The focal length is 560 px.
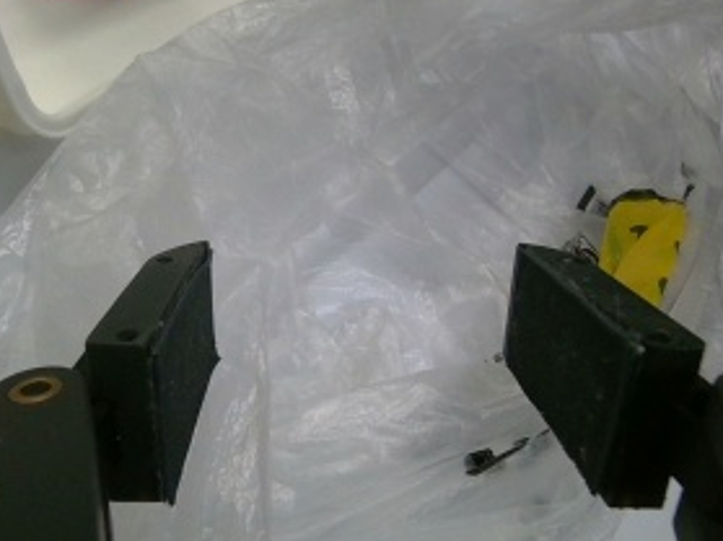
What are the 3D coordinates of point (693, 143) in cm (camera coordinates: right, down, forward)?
(17.3, -6.7, 31.4)

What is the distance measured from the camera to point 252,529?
0.475 feet

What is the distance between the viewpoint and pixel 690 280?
0.215m

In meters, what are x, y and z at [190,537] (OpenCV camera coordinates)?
(-0.044, 0.069, 0.140)

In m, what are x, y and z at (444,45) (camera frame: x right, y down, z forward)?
(0.041, -0.113, 0.288)

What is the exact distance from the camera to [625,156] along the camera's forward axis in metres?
0.298

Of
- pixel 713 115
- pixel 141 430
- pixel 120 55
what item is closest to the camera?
pixel 141 430

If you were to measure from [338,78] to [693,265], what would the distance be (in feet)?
0.504

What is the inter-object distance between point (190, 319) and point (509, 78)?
260mm

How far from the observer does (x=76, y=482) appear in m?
0.053

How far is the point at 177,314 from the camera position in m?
0.080

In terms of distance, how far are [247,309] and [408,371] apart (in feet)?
0.191

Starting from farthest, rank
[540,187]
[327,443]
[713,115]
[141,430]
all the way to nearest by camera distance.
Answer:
1. [713,115]
2. [540,187]
3. [327,443]
4. [141,430]

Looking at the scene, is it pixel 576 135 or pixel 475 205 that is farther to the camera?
pixel 576 135

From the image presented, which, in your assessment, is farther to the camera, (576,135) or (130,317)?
(576,135)

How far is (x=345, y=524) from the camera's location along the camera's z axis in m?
0.154

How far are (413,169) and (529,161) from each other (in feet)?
0.214

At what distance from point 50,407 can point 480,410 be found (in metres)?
0.136

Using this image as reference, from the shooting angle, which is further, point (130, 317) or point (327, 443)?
point (327, 443)

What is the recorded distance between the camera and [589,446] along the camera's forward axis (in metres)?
0.085

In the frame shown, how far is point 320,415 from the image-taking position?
0.167 meters

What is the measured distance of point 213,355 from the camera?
0.109 metres

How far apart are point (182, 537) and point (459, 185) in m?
0.174
